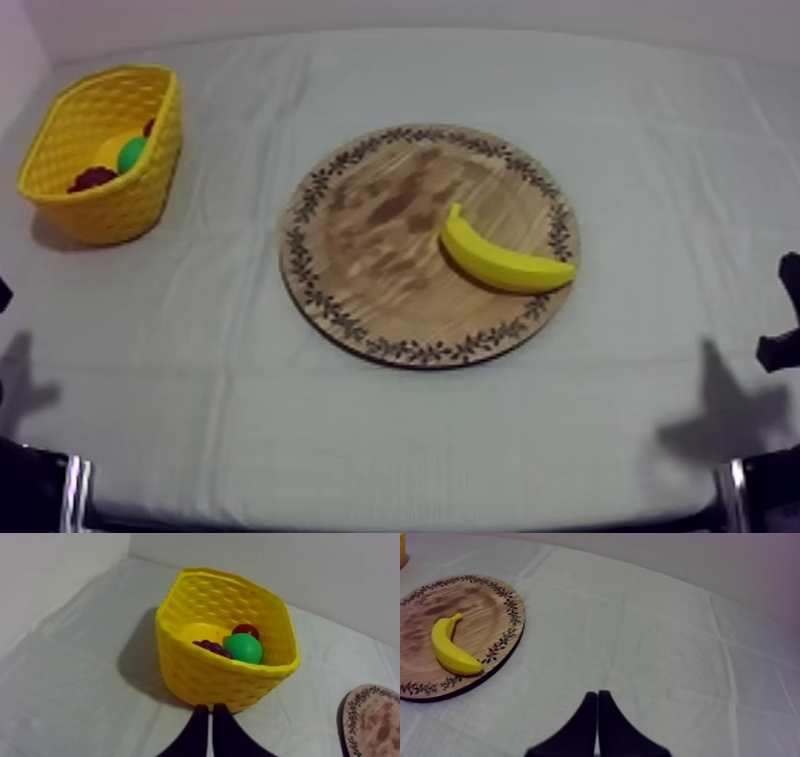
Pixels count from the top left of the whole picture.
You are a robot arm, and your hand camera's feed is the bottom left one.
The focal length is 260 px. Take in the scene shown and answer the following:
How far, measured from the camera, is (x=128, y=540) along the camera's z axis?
0.62 m

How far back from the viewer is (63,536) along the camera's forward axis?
0.38m

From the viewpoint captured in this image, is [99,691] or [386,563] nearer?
[99,691]

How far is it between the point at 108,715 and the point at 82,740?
46 millimetres

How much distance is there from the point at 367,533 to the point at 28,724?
71.6 centimetres

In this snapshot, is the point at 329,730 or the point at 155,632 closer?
the point at 329,730

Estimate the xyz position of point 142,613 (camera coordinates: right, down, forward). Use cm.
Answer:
(-10.5, -5.7, 45.2)

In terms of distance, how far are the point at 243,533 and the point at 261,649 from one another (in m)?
0.32

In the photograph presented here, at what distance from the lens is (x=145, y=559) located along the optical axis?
648mm

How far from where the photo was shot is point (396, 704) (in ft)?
1.13

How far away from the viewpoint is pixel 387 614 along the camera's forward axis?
54.2 cm

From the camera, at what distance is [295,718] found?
12.49 inches

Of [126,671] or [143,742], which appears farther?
[126,671]

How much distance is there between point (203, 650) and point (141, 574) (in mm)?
395

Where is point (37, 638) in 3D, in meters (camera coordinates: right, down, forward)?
(-0.268, -0.011, 0.358)

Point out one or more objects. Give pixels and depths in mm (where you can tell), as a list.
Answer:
- yellow basket (214, 677): 263 mm
- small red fruit (245, 630)
- round green fruit (242, 648): 350 mm

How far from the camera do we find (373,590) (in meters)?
0.52

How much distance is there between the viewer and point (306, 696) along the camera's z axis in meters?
0.35
